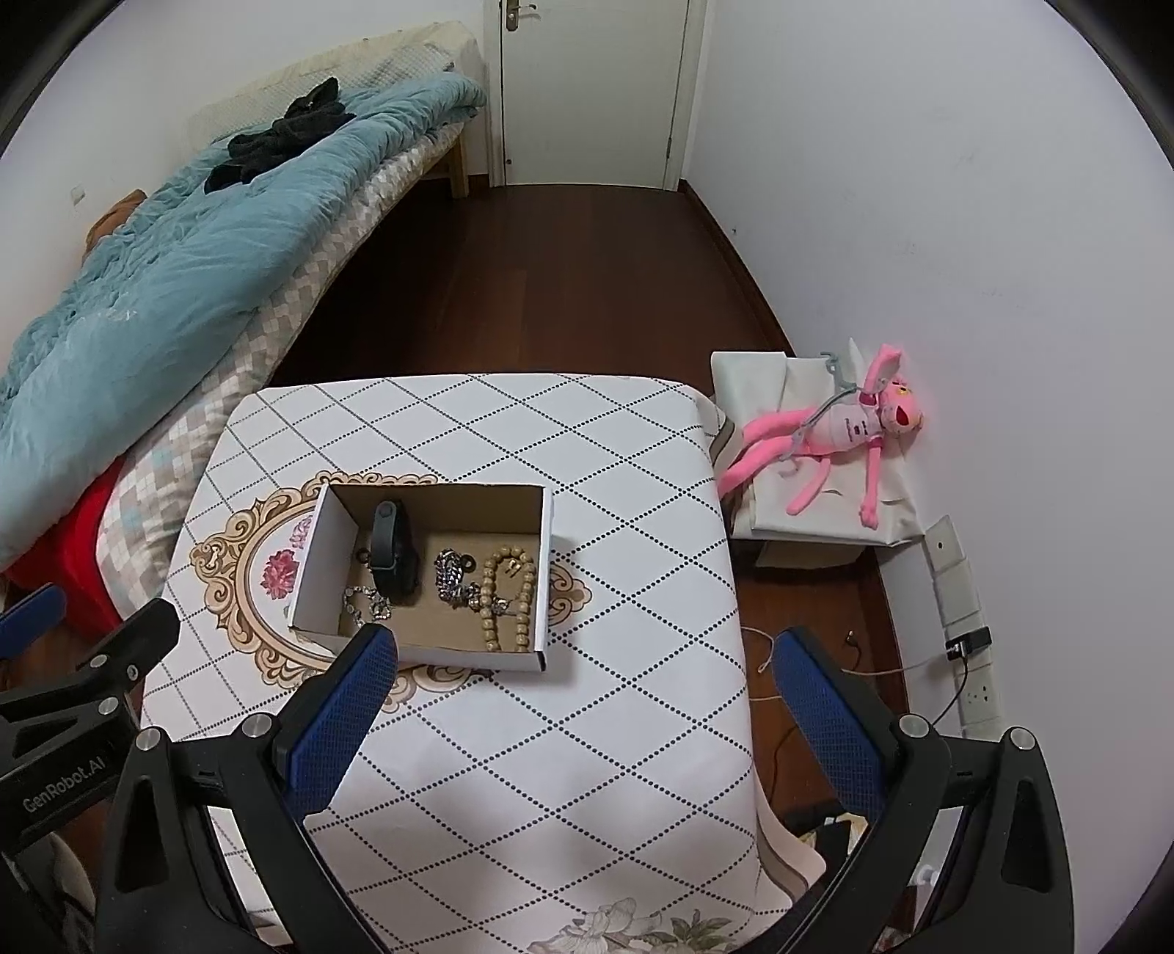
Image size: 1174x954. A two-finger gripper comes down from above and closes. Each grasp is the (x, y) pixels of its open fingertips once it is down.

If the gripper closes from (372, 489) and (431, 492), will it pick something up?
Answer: No

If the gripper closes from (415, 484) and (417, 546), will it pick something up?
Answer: Yes

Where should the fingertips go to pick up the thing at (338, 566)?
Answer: [[362, 568], [423, 572]]

